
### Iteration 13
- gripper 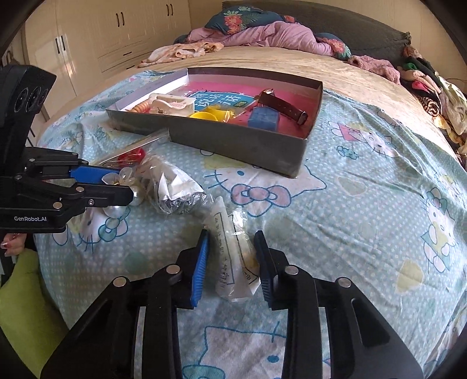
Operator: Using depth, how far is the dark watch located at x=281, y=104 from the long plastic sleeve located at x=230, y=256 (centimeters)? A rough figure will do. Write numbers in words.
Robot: Sixteen centimetres
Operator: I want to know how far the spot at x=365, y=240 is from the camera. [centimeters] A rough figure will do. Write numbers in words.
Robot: Ten centimetres
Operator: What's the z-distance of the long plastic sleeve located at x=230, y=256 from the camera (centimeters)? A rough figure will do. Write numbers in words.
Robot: Ten centimetres

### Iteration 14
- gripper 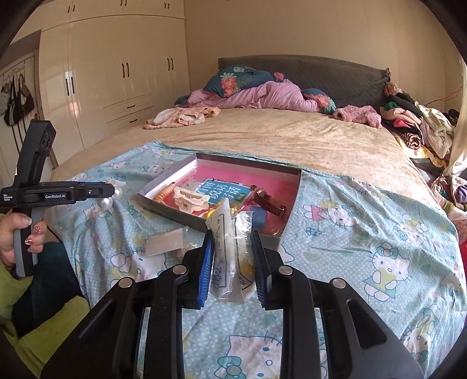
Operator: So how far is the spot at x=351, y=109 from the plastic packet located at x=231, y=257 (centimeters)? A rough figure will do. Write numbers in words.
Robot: One hundred fifty-five centimetres
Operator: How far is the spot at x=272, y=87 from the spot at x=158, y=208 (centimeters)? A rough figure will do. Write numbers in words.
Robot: One hundred forty-two centimetres
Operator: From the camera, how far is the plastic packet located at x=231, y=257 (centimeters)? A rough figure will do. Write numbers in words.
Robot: Ten centimetres
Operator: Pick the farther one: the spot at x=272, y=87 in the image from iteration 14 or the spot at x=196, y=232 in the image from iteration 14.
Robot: The spot at x=272, y=87 in the image from iteration 14
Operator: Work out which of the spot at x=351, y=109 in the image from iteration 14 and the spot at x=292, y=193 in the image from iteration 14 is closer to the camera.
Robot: The spot at x=292, y=193 in the image from iteration 14

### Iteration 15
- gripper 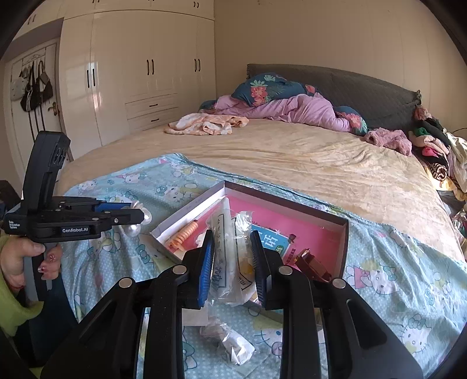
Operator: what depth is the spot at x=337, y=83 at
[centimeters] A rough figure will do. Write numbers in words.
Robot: One hundred thirty-nine centimetres
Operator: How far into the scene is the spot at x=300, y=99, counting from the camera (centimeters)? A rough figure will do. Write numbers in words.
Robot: One hundred twenty-three centimetres
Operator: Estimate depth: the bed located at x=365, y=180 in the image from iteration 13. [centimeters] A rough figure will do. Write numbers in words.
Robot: Fourteen centimetres
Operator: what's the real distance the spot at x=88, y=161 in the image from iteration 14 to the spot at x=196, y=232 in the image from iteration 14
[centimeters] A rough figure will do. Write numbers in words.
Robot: Seventy-nine centimetres
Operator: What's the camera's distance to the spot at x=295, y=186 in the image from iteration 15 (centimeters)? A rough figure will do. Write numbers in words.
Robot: Forty-eight centimetres
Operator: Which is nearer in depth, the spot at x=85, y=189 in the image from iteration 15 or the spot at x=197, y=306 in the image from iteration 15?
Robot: The spot at x=197, y=306 in the image from iteration 15
